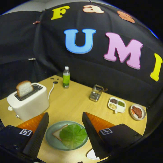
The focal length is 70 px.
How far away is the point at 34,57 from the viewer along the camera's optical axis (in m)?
0.865

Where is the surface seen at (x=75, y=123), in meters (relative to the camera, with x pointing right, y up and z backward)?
(-0.019, -0.242, -0.314)

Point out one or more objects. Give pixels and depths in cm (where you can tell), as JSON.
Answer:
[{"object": "green bottle", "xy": [66, 77], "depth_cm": 61.3}, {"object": "metal grater", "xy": [96, 93], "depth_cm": 52.7}, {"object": "grey-green plate", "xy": [53, 141]}, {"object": "white toaster", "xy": [28, 104], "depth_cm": 23.8}, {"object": "white divided tray", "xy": [116, 105], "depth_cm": 48.6}, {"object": "green leaf", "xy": [73, 135]}]

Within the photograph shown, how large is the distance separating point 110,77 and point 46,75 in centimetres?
88.5

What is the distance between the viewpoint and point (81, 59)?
70.2 centimetres

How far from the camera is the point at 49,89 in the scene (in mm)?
607

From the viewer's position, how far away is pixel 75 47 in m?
0.666

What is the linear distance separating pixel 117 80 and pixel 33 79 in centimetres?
110.5

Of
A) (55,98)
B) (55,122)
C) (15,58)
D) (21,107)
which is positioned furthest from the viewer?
(15,58)

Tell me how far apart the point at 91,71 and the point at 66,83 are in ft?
0.892

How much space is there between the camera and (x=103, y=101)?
549mm

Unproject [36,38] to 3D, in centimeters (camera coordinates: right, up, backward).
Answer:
(-59.2, 72.5, -73.2)

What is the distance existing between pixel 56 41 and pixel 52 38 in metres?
0.083

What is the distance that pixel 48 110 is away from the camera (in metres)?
0.386

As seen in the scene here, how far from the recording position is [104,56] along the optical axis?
0.602m

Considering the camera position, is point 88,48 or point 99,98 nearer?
point 99,98

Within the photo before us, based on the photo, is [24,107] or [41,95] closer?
[24,107]

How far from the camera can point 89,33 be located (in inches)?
21.71
